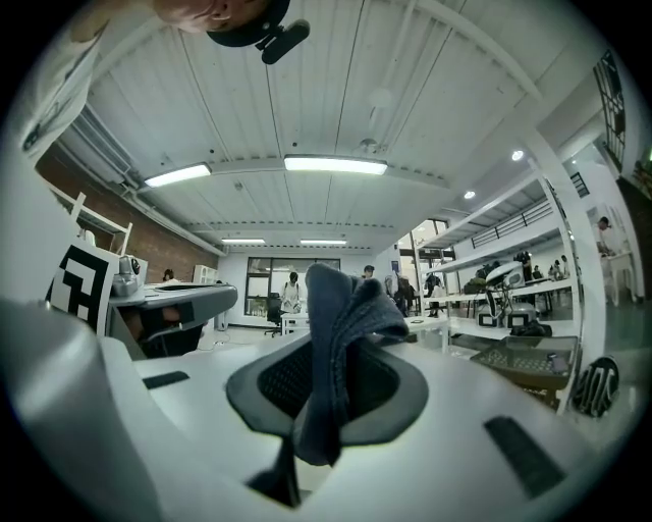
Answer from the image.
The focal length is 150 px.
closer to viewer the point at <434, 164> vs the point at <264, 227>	The point at <434, 164>
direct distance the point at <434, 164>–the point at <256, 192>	3.02 meters
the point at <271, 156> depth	1.82 meters
